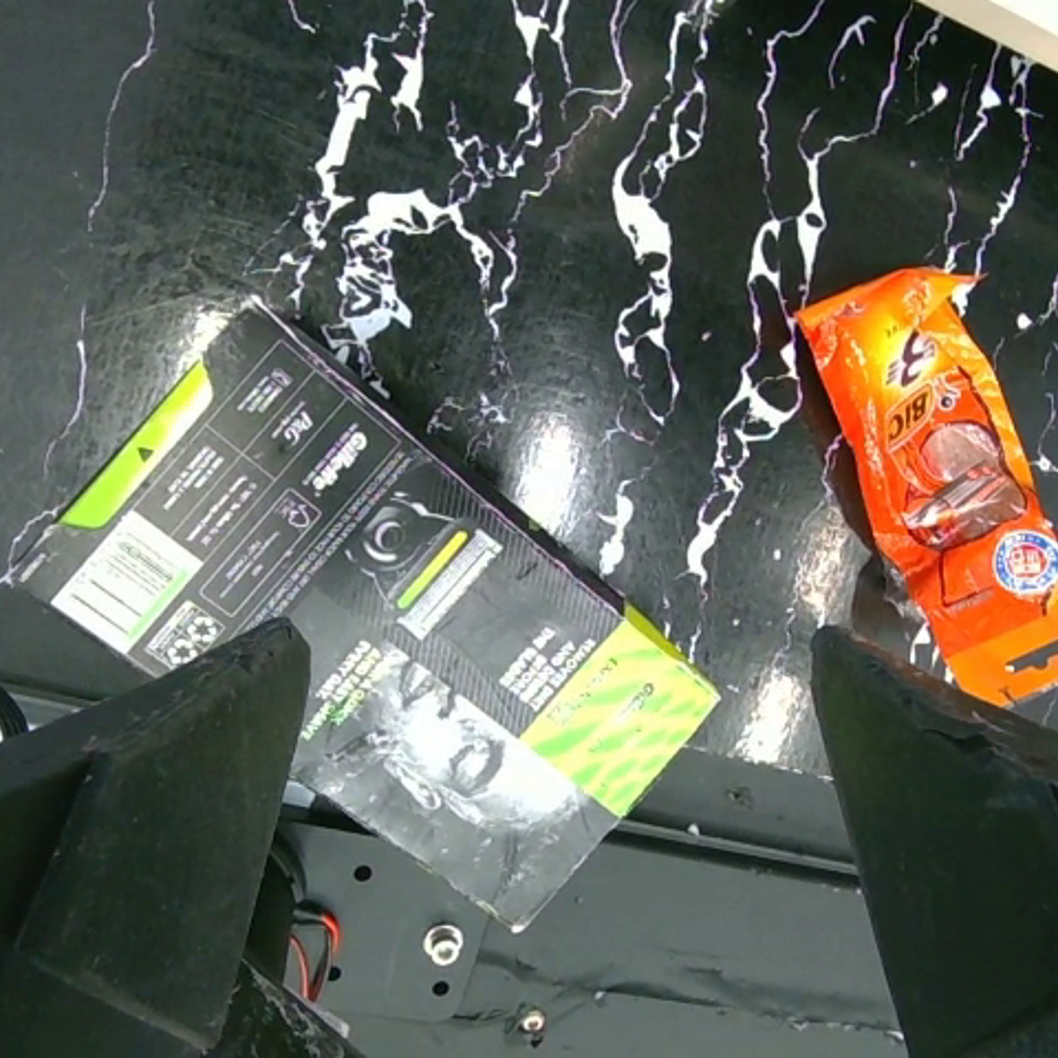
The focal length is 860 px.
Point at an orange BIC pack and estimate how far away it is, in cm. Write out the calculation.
Pixel: (1021, 618)
Endpoints: (866, 285), (1050, 683)
Size in the image = √((1050 - 866)² + (683 - 285)²) = 438 px
Real size ≈ 16.0 cm
Depth = focal length × real size / size in the image = 860 × 16.0 / 438 = 31.4 cm
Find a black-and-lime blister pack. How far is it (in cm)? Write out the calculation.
Pixel: (497, 706)
Endpoints: (132, 436), (612, 828)
Size in the image = √((612 - 132)² + (828 - 436)²) = 620 px
Real size ≈ 17.8 cm
Depth = focal length × real size / size in the image = 860 × 17.8 / 620 = 24.7 cm
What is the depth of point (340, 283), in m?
0.273
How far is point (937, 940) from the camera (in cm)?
10.1
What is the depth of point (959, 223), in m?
0.317
